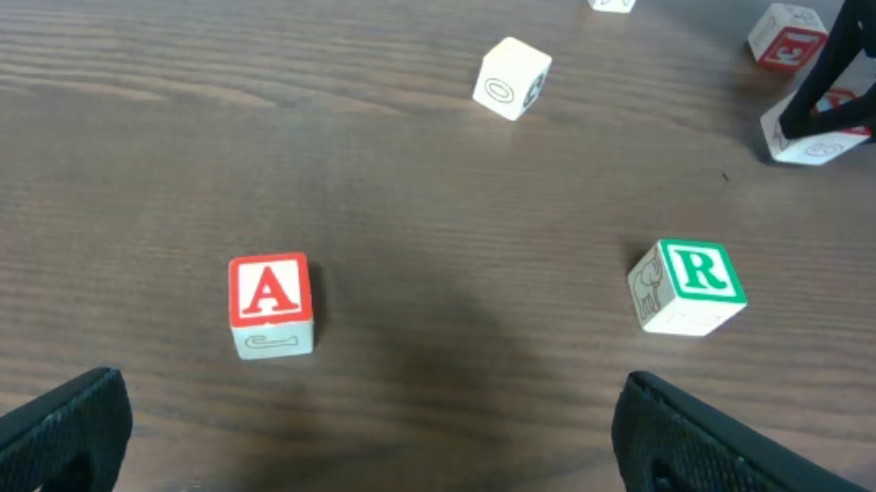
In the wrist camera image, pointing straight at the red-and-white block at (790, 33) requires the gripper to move up.
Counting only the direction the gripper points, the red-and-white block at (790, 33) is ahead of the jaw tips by 29.4 cm.
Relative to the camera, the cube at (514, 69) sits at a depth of 29.1 cm.
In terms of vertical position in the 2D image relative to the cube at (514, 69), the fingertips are further down.
